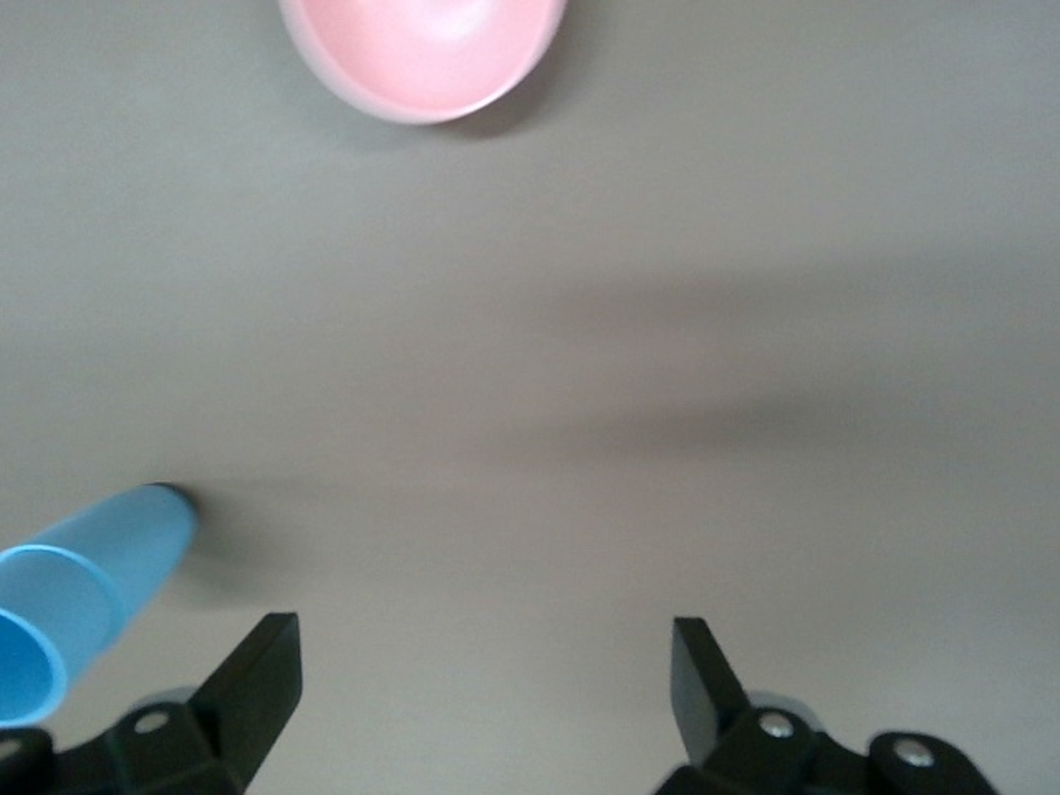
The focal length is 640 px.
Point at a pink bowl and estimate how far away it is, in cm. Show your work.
Location: (418, 62)
Edges: (307, 62), (535, 62)
Span in the image = 535 - 307 = 228 px
Actual span ≈ 11.8 cm
Depth = focal length · actual span / span in the image = 640 · 11.8 / 228 = 33.1 cm
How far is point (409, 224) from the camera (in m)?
0.393
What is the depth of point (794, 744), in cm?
10.0
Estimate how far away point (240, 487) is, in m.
0.453
